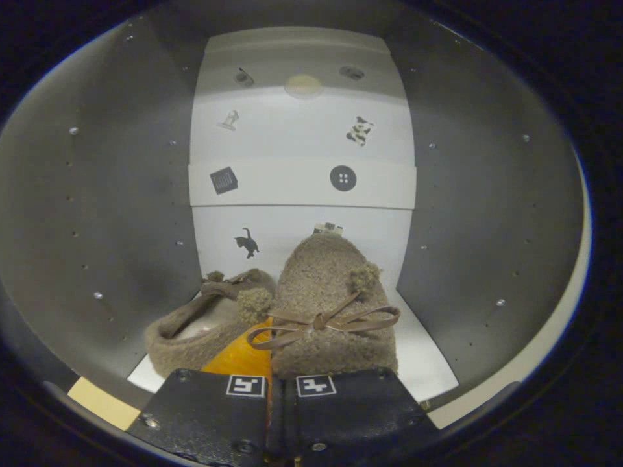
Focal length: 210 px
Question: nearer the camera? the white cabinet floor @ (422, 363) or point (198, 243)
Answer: the white cabinet floor @ (422, 363)

